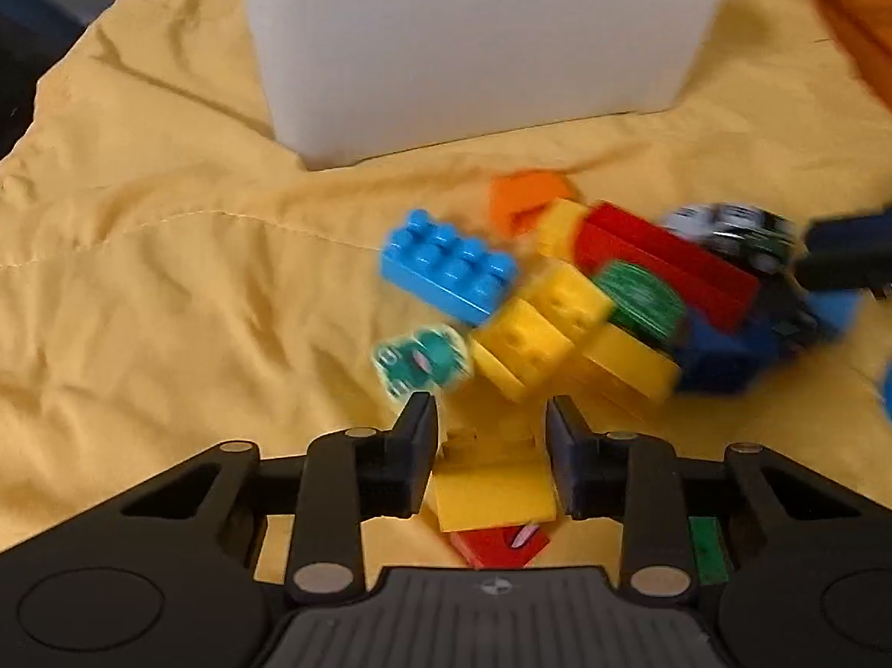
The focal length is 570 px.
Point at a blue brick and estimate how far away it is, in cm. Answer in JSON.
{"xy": [449, 266], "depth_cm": 20.2}
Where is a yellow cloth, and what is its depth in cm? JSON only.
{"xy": [146, 274], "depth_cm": 20.5}
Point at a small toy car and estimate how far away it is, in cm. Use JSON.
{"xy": [728, 228], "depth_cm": 22.6}
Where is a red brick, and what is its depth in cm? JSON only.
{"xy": [497, 548], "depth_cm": 14.8}
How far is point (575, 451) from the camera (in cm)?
10.3
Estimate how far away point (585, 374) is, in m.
0.192
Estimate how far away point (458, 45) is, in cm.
22.9
